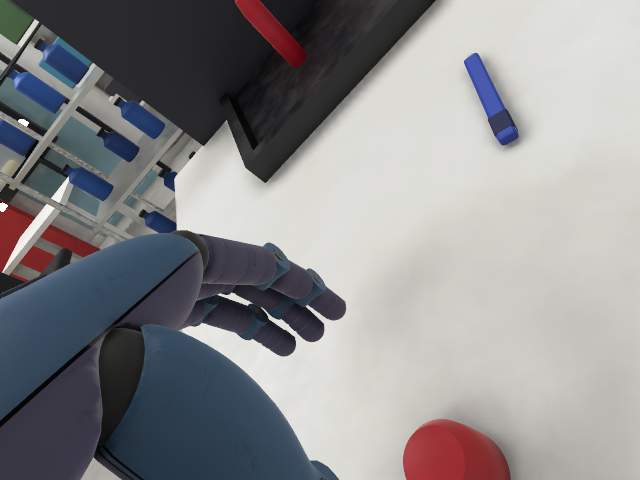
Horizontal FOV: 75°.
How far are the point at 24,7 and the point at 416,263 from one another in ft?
2.336

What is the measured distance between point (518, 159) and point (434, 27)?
24.5 centimetres

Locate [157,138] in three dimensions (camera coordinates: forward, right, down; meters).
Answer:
(1.938, -0.760, -0.475)

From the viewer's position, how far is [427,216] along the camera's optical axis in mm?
327

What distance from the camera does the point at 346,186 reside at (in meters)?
0.422

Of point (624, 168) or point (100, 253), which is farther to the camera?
point (624, 168)

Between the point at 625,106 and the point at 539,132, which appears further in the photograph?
the point at 539,132

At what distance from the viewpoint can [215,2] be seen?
0.698 m

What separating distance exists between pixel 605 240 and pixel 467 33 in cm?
27.7

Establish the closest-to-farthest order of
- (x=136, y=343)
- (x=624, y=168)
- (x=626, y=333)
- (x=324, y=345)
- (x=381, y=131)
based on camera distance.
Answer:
(x=136, y=343), (x=626, y=333), (x=624, y=168), (x=324, y=345), (x=381, y=131)

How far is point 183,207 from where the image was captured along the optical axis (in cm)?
72.2

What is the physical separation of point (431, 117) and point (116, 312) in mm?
357

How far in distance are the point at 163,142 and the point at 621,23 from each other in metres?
1.785

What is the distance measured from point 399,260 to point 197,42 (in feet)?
1.979

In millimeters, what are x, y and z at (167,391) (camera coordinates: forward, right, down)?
(78, -29, 29)

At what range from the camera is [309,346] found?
0.342 metres

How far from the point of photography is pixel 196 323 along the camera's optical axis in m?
0.196

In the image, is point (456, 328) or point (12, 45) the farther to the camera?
point (12, 45)

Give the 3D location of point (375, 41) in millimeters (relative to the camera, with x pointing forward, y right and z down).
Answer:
(494, 66, -237)

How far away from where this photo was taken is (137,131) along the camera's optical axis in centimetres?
363.7

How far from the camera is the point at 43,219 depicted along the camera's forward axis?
117.27 inches

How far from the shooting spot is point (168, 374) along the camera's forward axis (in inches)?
3.12

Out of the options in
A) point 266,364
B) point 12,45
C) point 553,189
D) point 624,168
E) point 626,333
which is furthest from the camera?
point 12,45
